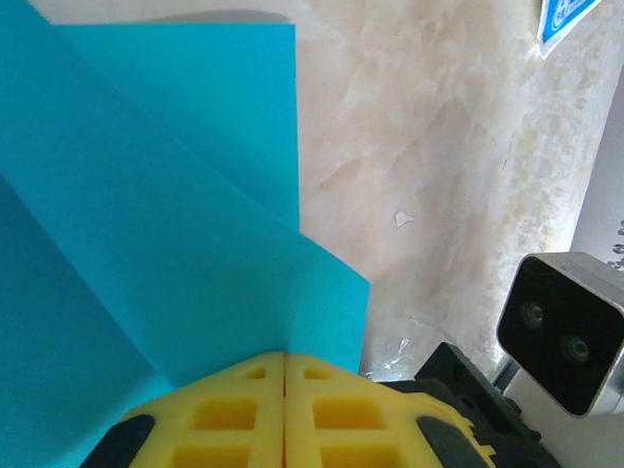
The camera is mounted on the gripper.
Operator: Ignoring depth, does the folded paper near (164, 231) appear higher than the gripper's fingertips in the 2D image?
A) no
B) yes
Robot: B
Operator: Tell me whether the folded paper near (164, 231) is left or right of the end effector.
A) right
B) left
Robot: B
